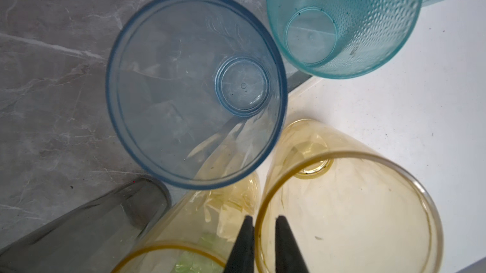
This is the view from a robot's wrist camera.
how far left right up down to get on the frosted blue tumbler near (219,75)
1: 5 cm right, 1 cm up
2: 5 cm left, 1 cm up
2
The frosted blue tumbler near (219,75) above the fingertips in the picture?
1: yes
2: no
1
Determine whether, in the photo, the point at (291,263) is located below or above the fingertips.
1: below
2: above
1
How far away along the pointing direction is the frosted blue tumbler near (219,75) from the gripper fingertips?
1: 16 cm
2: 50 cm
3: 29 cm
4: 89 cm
1
